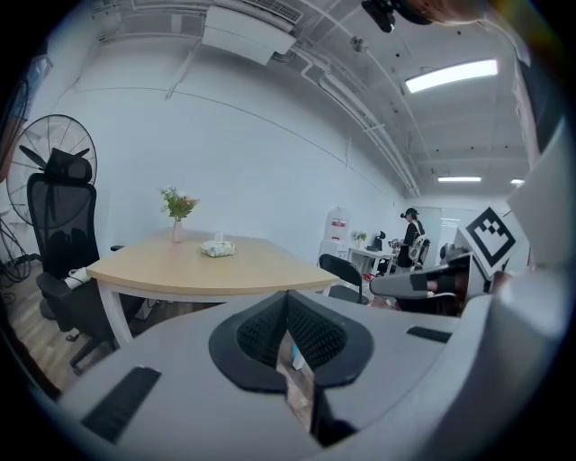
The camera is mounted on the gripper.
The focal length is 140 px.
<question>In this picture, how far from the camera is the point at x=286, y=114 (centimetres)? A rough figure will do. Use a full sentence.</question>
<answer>The z-distance from the camera to the point at x=286, y=114 is 147 cm.</answer>
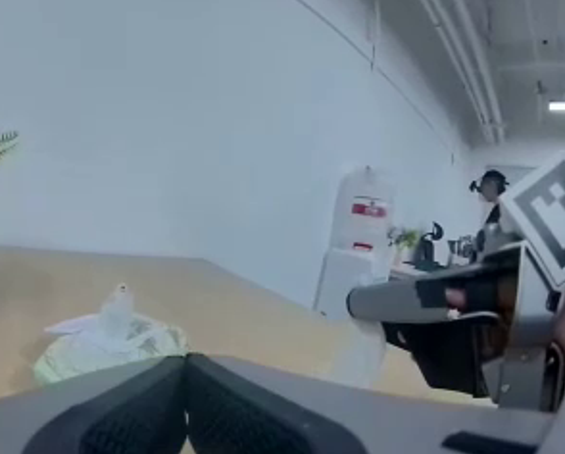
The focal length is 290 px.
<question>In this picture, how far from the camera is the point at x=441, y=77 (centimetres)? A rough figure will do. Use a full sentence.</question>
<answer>The z-distance from the camera to the point at x=441, y=77 is 332 cm.</answer>
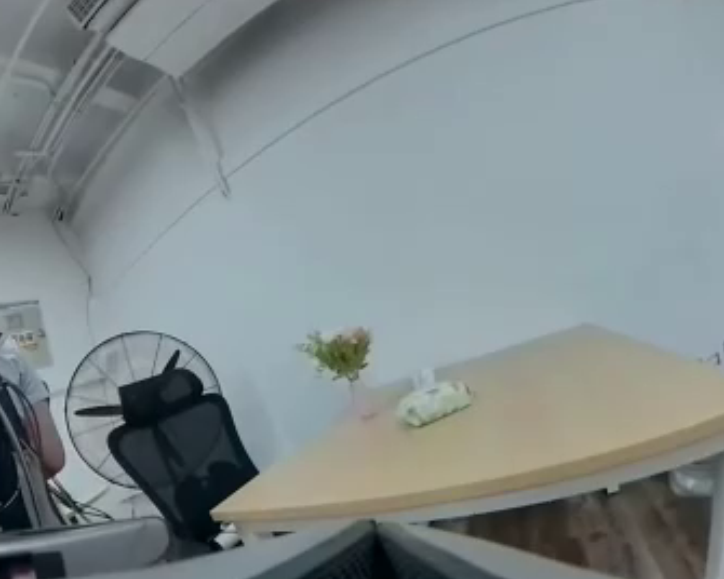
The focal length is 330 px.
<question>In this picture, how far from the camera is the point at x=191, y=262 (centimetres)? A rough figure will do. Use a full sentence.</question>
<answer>The z-distance from the camera to the point at x=191, y=262 is 195 cm.</answer>
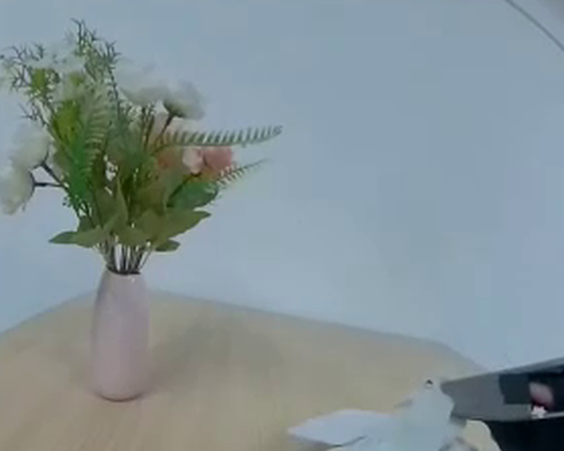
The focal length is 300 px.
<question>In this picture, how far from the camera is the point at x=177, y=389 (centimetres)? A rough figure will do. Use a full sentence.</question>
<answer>The z-distance from the camera to the point at x=177, y=389 is 31 cm.</answer>
